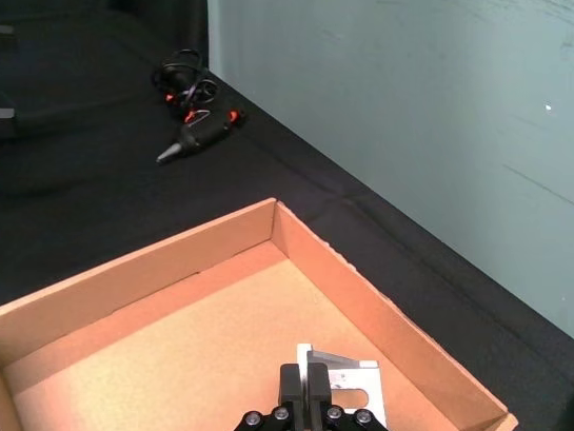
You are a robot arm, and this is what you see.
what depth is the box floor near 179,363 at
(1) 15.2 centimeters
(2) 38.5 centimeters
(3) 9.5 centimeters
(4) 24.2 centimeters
(4)
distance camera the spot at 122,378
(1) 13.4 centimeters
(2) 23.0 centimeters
(2)
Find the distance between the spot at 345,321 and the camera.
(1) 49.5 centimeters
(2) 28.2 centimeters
(2)
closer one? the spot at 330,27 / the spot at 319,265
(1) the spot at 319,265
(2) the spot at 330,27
(1)
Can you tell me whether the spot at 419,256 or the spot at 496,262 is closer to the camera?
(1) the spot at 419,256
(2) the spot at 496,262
(1)
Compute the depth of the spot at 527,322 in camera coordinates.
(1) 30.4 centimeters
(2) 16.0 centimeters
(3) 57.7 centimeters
(1)
